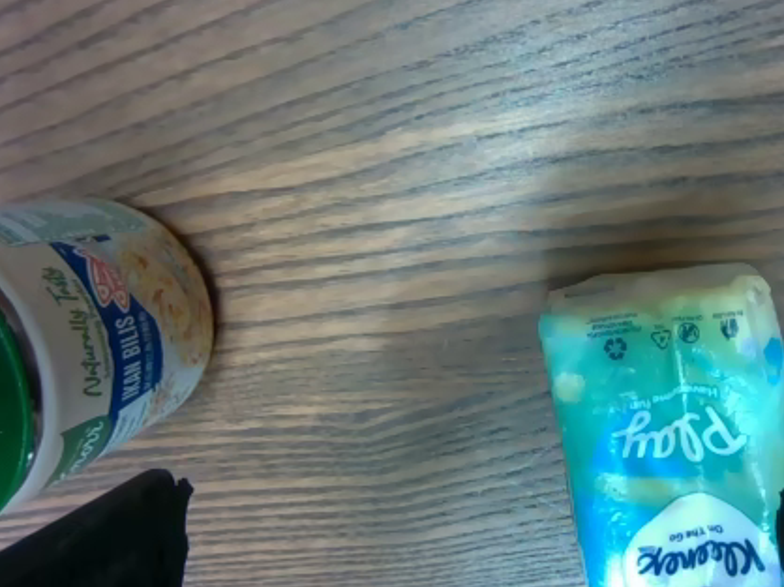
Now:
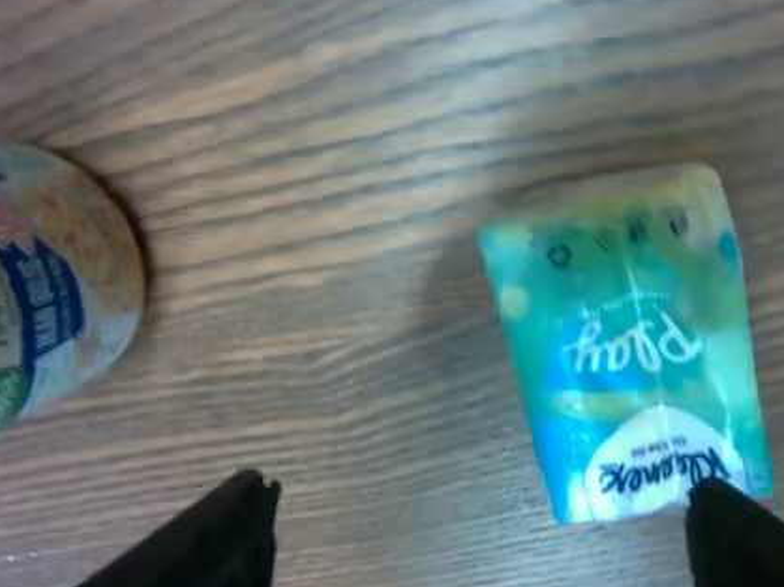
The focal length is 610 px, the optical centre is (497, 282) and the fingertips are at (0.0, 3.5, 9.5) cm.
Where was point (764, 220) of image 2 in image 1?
out of view
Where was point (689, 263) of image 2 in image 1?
[737, 364]
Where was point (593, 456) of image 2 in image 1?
[633, 538]
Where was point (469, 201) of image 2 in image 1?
[526, 284]
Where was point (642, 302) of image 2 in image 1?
[689, 396]
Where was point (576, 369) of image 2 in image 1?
[623, 455]
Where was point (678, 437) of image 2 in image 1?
[715, 526]
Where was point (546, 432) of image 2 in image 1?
[590, 512]
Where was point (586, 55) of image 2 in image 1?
[646, 159]
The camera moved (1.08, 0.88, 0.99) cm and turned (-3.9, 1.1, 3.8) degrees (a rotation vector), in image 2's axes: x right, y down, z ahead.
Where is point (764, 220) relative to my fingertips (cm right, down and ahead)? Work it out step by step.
In image 1: out of view, so can't triangulate
Depth by eye ≈ 14.2 cm
Right of the camera = (x − centre x) × depth ÷ focal length = (764 − 497) × 14.2 ÷ 610 = 6.2 cm
Down from the camera = (y − centre y) × depth ÷ focal length = (220 − 282) × 14.2 ÷ 610 = -1.4 cm
Offset = (right, down, depth) − fingertips = (6.2, -1.4, 14.2) − (0.0, 3.5, 9.5) = (6.2, -4.9, 4.7) cm
Between the fingers? no
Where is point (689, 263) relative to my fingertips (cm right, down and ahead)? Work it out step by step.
In image 1: (737, 364)
Lens distortion: small
Without the rotation = (737, 364) rotated by (3.9, -1.1, -3.8) degrees = (726, 306)
Parallax in y = 306 − 263 = 43 px
Pixels from centre = 306 − 282 = 24 px
Depth = (focal length × move down − pixels from centre × move ahead) ÷ parallax = (610 × 0.88 − 24 × 0.99) ÷ 43 = (536.8 − 23.76) ÷ 43 = 513.04 ÷ 43 = 11.9 cm
Right of the camera = (x − centre x) × depth ÷ focal length = (689 − 497) × 11.9 ÷ 610 = 3.7 cm
Down from the camera = (y − centre y) × depth ÷ focal length = (263 − 282) × 11.9 ÷ 610 = -0.4 cm
Offset = (right, down, depth) − fingertips = (3.7, -0.4, 11.9) − (0.0, 3.5, 9.5) = (3.7, -3.9, 2.4) cm
Between the fingers? no
